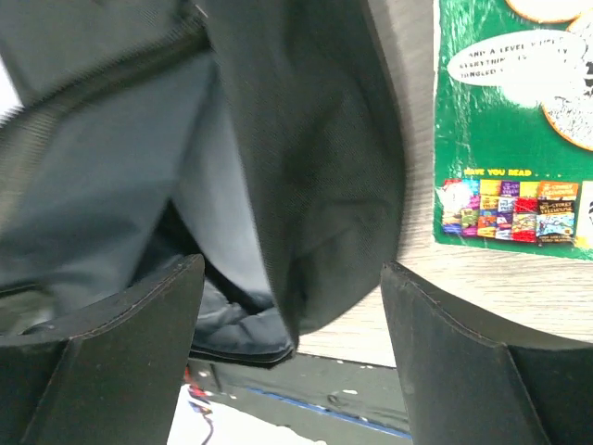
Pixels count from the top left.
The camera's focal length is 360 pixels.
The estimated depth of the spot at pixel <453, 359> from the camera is 8 centimetres.
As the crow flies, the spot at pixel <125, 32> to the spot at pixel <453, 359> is 30 centimetres.
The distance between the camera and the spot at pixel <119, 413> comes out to 8 centimetres.
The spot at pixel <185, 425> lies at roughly 64 centimetres from the camera.
